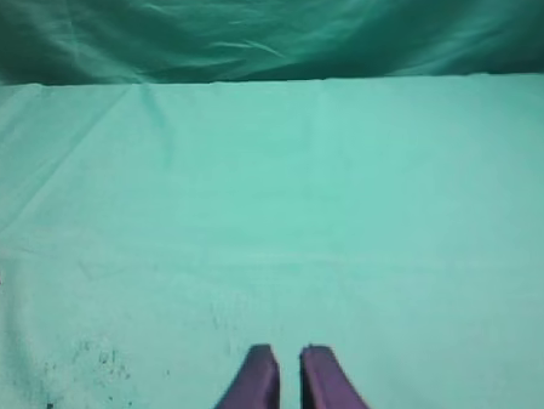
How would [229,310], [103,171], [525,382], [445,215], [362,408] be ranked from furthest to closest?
[103,171] > [445,215] > [229,310] > [525,382] > [362,408]

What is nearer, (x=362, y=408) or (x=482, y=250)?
(x=362, y=408)

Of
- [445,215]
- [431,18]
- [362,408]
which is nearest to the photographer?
[362,408]

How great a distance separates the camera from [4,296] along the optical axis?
403 mm

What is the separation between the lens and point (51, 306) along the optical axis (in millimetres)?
388

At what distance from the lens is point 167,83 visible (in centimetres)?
77.2

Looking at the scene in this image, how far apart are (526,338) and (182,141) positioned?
373 mm

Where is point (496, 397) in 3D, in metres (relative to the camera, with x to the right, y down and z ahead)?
(0.112, 0.096, 0.294)

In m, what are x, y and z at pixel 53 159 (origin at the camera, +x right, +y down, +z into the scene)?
(-0.208, -0.043, 0.579)

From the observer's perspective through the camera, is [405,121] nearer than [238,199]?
No

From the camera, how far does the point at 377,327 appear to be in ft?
1.13

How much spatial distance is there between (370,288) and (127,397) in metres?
0.16

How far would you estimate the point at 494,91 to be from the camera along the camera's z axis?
2.035ft

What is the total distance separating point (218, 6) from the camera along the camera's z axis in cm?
70.9

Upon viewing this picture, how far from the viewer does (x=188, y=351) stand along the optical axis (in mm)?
342

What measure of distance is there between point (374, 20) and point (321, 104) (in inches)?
5.30

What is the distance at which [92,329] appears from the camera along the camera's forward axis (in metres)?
0.37

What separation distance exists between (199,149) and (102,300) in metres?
0.21

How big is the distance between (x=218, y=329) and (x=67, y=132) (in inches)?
14.28

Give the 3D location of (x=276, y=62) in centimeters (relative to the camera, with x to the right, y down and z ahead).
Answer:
(0.6, -17.4, 73.3)

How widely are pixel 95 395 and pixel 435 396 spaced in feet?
0.59

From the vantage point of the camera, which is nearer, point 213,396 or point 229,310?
point 213,396

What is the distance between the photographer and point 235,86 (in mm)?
700
